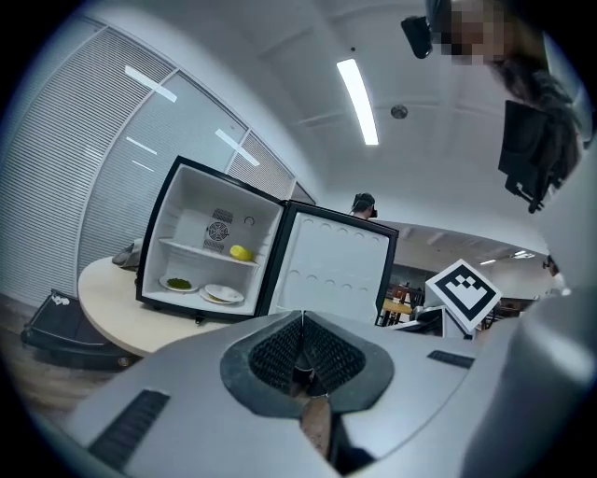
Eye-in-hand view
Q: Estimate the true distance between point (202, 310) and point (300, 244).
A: 0.387 metres
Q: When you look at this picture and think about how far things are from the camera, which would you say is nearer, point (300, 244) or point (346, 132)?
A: point (300, 244)
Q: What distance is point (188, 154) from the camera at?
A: 1.016 metres
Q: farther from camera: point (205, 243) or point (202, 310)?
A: point (205, 243)
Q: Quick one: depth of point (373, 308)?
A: 0.397 metres
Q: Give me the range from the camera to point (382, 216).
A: 2.365 metres
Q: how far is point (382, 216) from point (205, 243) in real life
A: 2.699 metres
